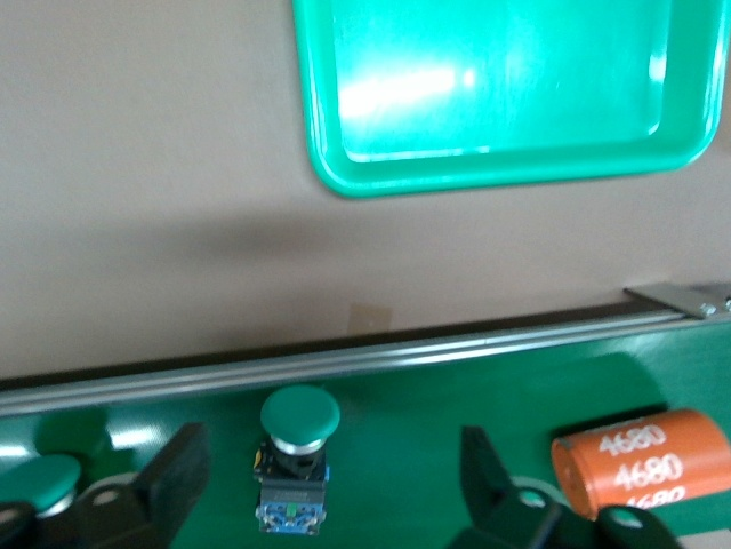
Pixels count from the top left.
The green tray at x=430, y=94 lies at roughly 27.4 centimetres from the camera.
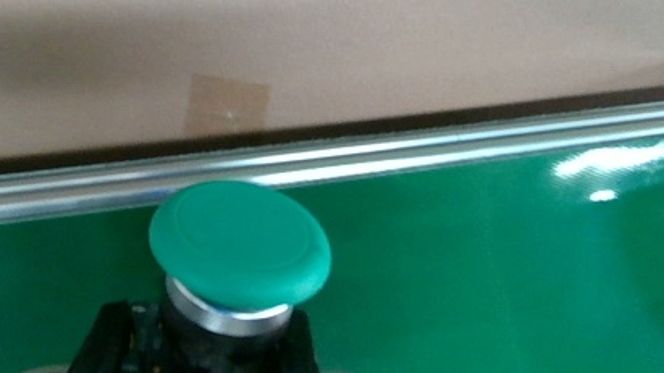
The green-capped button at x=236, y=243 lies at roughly 13.3 centimetres from the camera.
